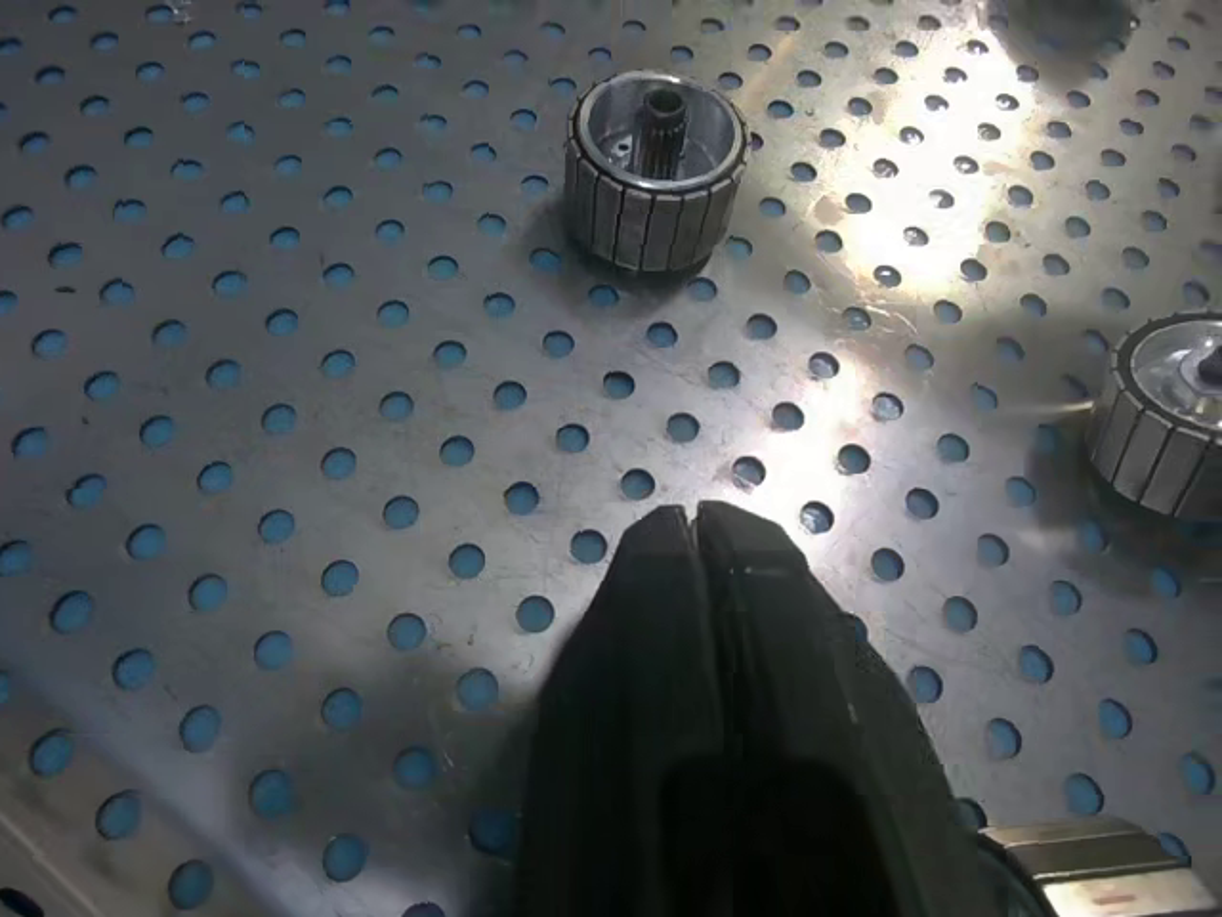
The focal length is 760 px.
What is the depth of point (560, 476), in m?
0.133
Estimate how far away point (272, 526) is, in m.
0.124
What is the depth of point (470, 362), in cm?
14.2
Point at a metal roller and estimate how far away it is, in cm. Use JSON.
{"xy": [653, 170], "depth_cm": 14.7}
